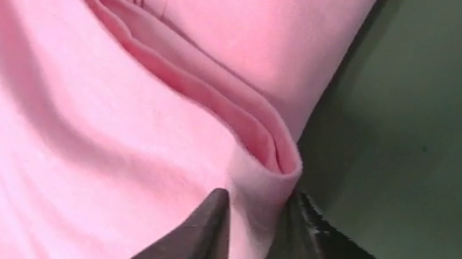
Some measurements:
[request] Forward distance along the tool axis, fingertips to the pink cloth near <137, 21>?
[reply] 62 millimetres.
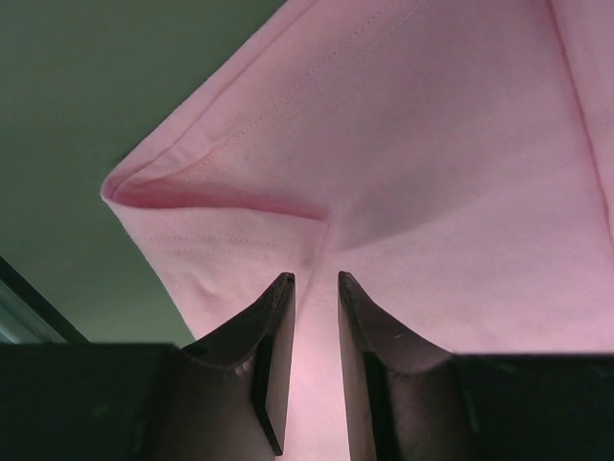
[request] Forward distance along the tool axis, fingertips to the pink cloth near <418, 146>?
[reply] 32 millimetres.
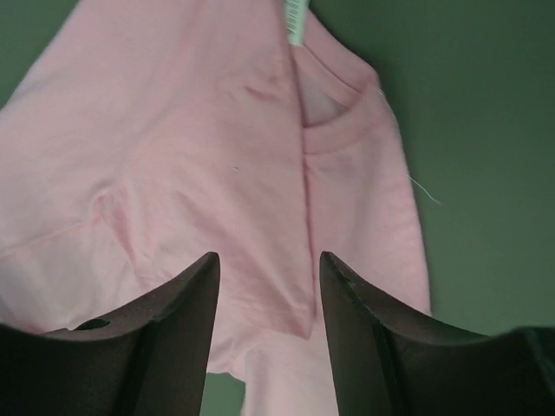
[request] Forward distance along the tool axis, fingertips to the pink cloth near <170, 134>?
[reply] 121 millimetres.
